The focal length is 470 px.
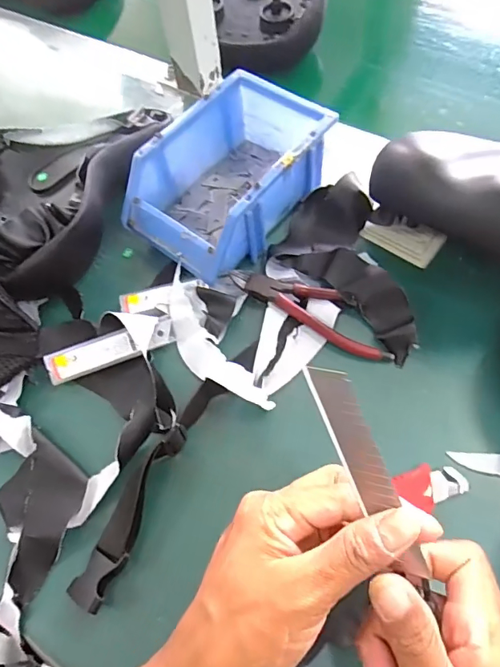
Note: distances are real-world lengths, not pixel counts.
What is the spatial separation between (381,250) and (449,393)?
0.147m

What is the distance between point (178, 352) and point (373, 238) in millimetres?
210

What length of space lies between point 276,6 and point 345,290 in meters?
0.393

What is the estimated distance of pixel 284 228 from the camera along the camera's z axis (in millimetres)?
449

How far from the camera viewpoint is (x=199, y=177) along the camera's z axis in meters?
0.474

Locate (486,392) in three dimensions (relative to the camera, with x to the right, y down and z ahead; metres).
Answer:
(0.180, 0.045, 0.353)

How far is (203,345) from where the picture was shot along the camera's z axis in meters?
0.392

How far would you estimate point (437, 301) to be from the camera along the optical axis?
1.307ft

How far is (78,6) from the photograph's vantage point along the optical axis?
699 mm

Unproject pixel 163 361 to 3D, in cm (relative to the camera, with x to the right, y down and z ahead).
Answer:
(-7.3, 2.4, 39.6)

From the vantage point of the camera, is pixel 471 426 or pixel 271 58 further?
pixel 271 58

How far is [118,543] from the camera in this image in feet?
1.025

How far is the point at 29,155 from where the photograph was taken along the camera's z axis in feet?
1.504

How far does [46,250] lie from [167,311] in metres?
0.109

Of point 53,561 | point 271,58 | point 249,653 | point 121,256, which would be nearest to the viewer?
point 249,653

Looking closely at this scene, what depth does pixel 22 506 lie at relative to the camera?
33.7 cm

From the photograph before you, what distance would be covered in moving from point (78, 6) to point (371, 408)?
2.408 feet

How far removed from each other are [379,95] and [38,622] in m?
1.051

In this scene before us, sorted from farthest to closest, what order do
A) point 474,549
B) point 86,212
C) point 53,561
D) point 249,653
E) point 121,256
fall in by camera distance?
point 121,256
point 86,212
point 53,561
point 474,549
point 249,653

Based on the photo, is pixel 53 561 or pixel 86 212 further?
pixel 86 212

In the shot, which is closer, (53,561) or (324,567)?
(324,567)

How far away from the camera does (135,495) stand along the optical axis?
319 millimetres

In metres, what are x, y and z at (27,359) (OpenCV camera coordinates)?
(-0.182, 0.021, 0.381)
